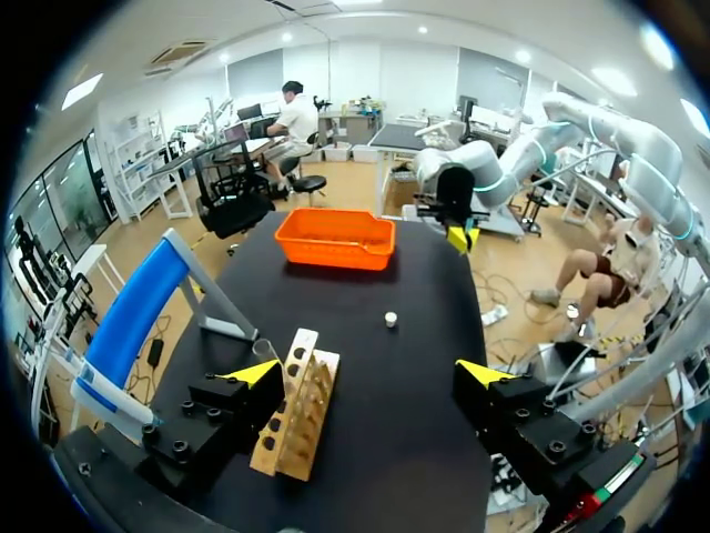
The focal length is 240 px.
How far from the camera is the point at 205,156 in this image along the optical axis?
3.973 ft

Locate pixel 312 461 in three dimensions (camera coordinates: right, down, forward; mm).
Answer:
(-86, 289, 281)

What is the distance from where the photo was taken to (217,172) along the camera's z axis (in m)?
1.413

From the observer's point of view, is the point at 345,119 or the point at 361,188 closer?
the point at 361,188

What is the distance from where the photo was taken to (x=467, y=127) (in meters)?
3.524

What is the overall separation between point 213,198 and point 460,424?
1871mm

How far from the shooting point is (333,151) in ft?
10.777

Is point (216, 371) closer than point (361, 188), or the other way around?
point (216, 371)

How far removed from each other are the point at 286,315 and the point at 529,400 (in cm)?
49.5

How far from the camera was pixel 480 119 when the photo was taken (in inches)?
144.56

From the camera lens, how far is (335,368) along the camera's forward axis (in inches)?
15.79

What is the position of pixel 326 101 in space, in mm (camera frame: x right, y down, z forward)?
(-775, -3407, 3576)

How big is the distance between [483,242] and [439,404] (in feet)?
6.447

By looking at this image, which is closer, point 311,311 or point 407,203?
point 311,311

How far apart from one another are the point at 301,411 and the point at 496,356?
4.270ft

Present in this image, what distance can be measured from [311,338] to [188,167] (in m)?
5.240

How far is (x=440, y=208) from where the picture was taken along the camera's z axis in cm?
38.6

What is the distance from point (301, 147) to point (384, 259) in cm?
218.6

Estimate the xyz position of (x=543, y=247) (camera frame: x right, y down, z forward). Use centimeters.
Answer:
(191.0, -33.5, 202.3)

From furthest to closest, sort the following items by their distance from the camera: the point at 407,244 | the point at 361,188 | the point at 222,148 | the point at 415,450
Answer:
the point at 361,188 → the point at 222,148 → the point at 407,244 → the point at 415,450

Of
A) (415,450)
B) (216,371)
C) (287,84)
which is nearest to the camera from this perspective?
(415,450)

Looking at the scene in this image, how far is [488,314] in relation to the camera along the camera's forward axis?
55.59 inches

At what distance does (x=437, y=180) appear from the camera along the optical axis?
0.366 m
